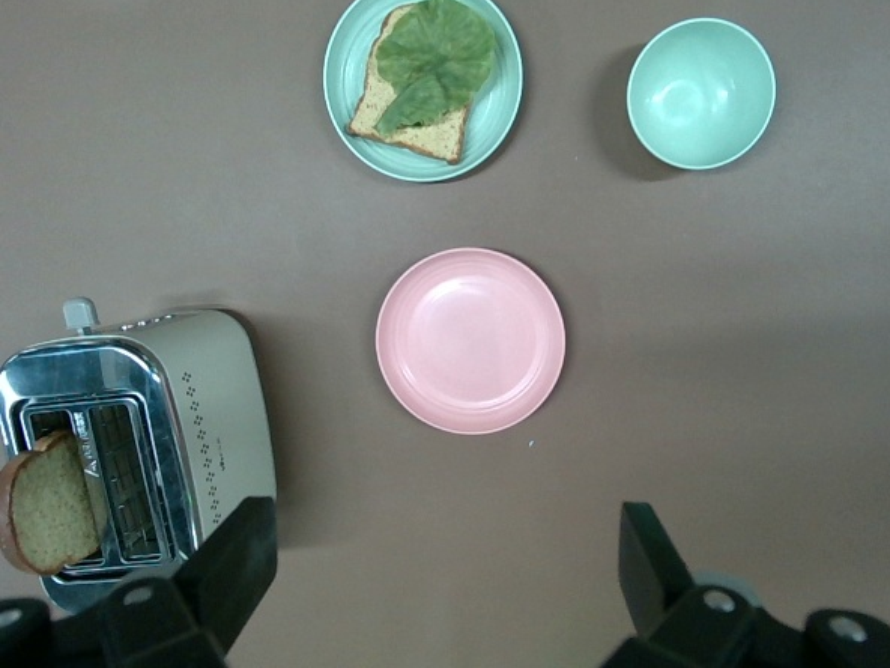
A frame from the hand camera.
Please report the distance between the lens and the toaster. 47.6 cm
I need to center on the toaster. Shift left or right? Left
